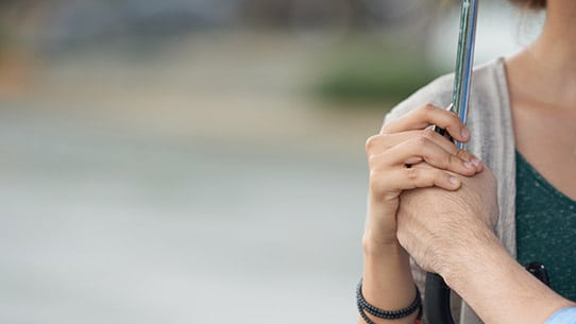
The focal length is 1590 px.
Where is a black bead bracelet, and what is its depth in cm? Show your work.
Pixel: (387, 312)
Edge pixels: (357, 303), (416, 309)
Size in the image = √((416 − 357)² + (309 − 303)²) = 59 px
Physical size ≈ 6.1 cm
Depth = focal length × physical size / size in the image = 1590 × 6.1 / 59 = 164.4 cm
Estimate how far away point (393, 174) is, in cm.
145.9
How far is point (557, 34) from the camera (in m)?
1.815
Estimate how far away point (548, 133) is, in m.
1.765
